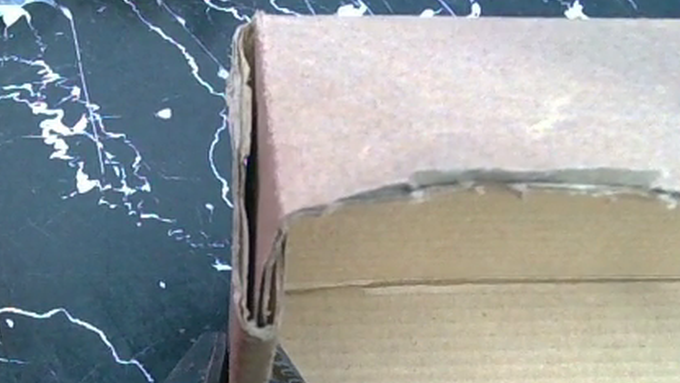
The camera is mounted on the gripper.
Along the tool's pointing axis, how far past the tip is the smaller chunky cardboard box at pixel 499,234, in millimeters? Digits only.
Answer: 28
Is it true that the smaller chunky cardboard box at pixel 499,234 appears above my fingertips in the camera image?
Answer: yes
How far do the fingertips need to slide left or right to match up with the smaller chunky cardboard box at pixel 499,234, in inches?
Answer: right 2.6
